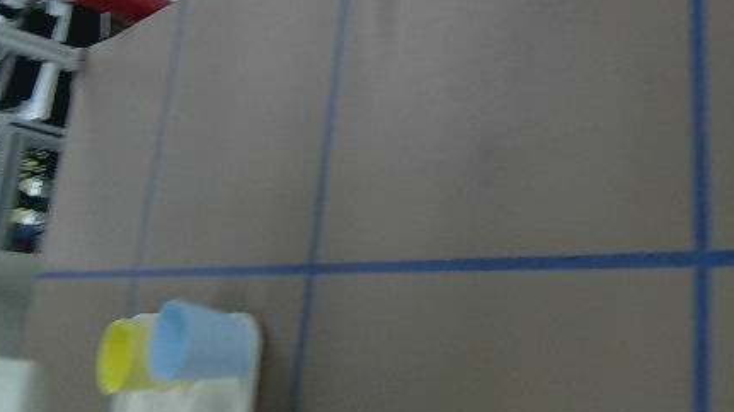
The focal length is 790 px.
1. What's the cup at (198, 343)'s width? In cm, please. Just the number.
6.6
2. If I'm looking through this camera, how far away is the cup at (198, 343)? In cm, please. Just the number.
71.9
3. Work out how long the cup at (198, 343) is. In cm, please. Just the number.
10.3
